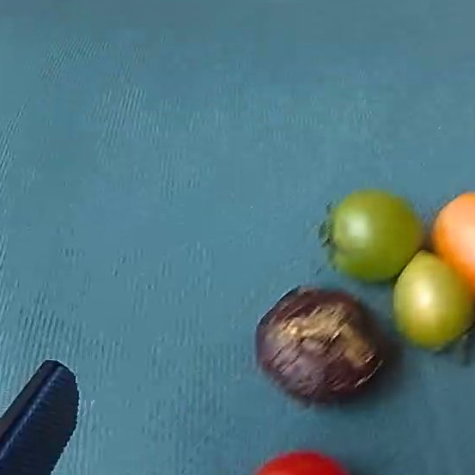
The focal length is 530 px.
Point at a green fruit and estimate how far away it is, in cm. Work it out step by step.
Position in the image: (371, 234)
Opposite edges: (329, 216), (414, 253)
Span in the image = sqrt((414 - 329)**2 + (253 - 216)**2) = 93 px
Real span ~ 3.3 cm
Distance = focal length * real span / span in the image = 530 * 3.3 / 93 = 18.8 cm
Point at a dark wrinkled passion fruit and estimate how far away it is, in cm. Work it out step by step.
Position in the image: (319, 342)
Opposite edges: (278, 302), (364, 388)
Span in the image = sqrt((364 - 278)**2 + (388 - 302)**2) = 122 px
Real span ~ 3.8 cm
Distance = focal length * real span / span in the image = 530 * 3.8 / 122 = 16.5 cm
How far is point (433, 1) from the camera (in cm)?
36.4
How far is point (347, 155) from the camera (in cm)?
24.3
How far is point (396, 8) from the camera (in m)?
0.35
